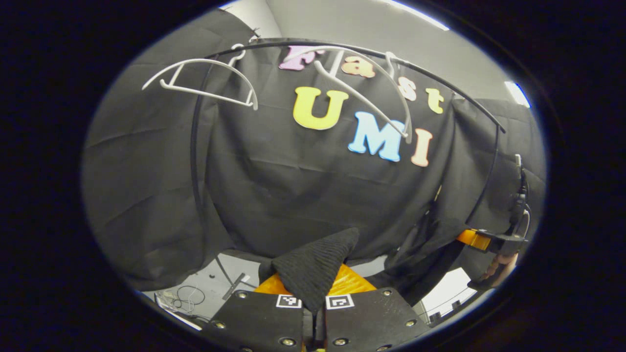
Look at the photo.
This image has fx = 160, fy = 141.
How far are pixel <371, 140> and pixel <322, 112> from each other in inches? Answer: 14.0
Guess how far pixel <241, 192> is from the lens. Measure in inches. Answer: 38.0
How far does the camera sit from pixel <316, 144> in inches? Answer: 35.1
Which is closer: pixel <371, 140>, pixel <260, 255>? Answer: pixel <371, 140>
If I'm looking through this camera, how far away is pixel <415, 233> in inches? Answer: 34.8
